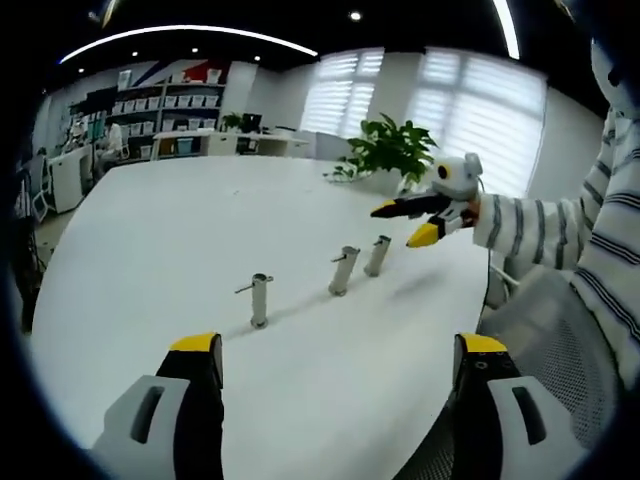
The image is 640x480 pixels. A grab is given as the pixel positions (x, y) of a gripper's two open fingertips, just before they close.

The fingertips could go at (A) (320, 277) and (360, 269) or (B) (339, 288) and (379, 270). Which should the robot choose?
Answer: A

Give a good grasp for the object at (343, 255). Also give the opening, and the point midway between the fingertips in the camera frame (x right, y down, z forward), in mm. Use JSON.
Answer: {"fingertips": [[333, 256], [357, 285]], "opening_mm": 61, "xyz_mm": [13, 32, 271]}

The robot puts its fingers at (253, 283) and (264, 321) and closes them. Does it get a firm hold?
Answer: Yes

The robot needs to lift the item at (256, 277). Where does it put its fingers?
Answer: [[229, 316], [284, 288]]

